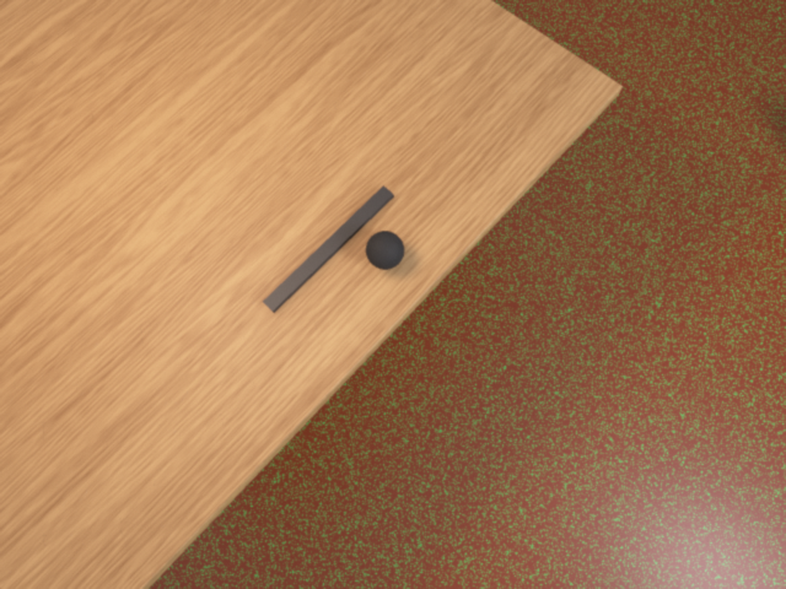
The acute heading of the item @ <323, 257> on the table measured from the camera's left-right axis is 46 deg.
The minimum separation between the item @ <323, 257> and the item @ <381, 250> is 4 cm.
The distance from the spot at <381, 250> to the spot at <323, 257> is 12 cm.
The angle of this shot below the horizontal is 72 deg.
